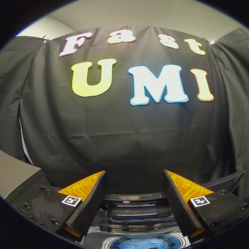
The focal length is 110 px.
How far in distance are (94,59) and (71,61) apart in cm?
18.9

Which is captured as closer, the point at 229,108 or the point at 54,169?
the point at 229,108

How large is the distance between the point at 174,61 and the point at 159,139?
0.64 meters

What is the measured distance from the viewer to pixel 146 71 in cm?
64.6

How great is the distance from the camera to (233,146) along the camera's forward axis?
454mm

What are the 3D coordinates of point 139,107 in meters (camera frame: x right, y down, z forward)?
(0.089, -0.112, 0.657)

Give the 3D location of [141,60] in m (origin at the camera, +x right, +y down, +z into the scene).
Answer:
(0.102, -0.505, 0.656)

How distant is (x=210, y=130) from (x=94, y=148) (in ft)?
2.71

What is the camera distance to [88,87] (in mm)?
691

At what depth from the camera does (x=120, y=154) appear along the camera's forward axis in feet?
2.20

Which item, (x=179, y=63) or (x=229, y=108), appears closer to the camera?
(x=229, y=108)

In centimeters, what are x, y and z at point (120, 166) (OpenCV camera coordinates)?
(-3.1, 30.3, 67.6)

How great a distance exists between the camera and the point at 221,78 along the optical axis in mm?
588

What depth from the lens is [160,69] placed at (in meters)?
0.64

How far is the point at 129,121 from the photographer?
66.4cm

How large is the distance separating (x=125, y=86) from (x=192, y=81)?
468 millimetres

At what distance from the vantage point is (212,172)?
65.5 cm

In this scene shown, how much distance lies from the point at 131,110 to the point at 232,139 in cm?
70.1

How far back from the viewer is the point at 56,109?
682mm

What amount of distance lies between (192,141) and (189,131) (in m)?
0.08
